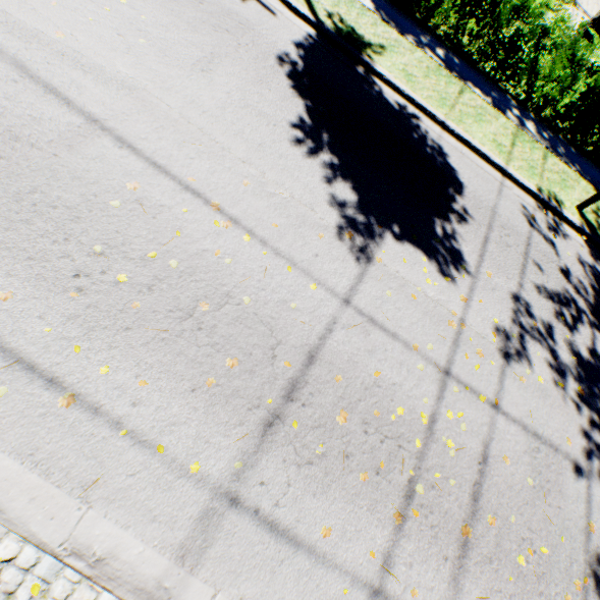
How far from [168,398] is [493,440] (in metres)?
4.29

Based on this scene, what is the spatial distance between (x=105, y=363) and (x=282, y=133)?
14.3 ft

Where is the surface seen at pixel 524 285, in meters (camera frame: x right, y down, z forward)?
(4.21, -0.27, 6.02)

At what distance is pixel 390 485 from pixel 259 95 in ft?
20.5

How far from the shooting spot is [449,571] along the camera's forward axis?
12.0 ft

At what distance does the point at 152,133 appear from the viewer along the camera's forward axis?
4.60 metres

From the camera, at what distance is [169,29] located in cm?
554

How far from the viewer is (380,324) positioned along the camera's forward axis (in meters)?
4.62

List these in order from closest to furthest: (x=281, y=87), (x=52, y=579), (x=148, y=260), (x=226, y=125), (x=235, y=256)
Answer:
(x=52, y=579) < (x=148, y=260) < (x=235, y=256) < (x=226, y=125) < (x=281, y=87)

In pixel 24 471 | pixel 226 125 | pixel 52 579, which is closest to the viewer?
pixel 52 579

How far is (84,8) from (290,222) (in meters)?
4.67

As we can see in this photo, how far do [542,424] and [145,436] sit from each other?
18.0 feet

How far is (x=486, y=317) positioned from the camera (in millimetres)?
5371

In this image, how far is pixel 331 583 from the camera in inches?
128

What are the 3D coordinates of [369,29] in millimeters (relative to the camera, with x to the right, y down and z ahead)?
(1655, -6448, 7623)

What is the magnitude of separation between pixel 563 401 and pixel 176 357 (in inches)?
234

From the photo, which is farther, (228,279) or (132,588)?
(228,279)

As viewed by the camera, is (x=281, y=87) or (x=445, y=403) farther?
(x=281, y=87)

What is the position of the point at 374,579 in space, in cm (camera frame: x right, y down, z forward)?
(77, 287, 338)

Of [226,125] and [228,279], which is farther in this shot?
[226,125]

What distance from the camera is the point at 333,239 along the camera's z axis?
16.2 ft

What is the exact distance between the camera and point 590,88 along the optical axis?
7.84m

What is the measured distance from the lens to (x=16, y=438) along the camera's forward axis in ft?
9.58
